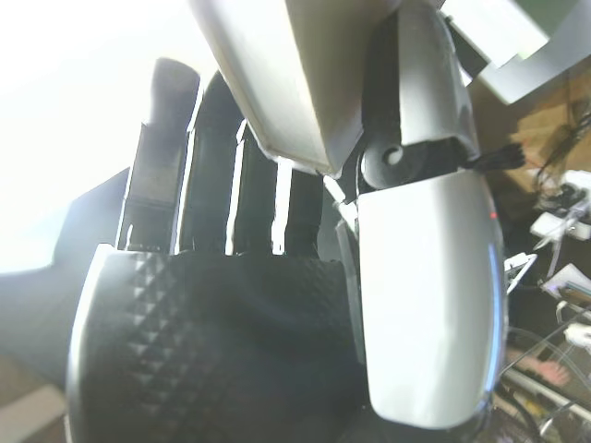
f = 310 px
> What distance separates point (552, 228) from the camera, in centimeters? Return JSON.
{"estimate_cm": 88}
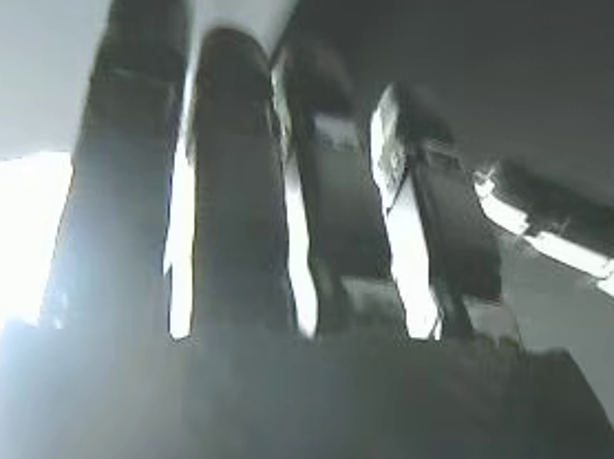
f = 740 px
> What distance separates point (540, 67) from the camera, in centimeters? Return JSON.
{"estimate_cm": 80}
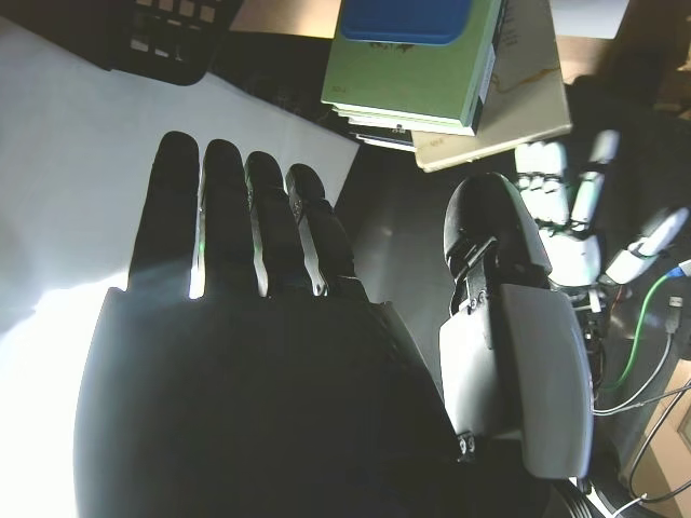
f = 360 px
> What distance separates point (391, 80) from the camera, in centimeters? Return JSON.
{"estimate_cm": 43}
